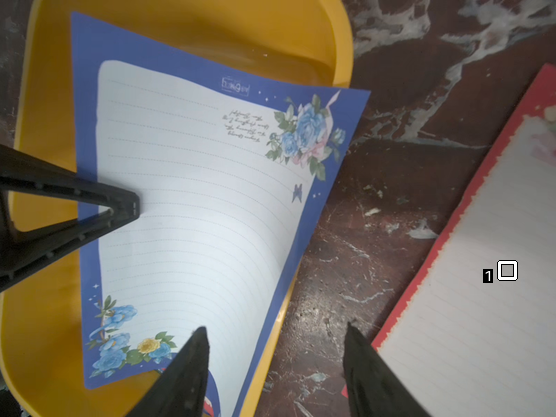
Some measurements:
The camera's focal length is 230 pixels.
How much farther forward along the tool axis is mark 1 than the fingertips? ~0.059 m
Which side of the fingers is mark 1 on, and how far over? right 0.153 m
